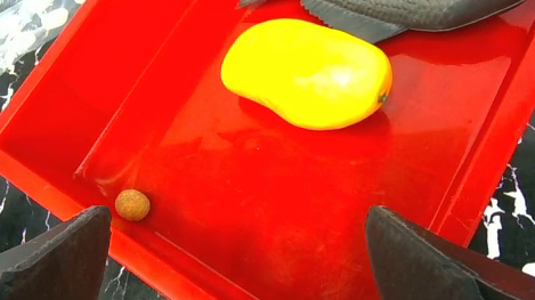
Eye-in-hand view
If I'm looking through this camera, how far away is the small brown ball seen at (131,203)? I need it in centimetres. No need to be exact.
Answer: 31 cm
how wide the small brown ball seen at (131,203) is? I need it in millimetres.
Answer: 24 mm
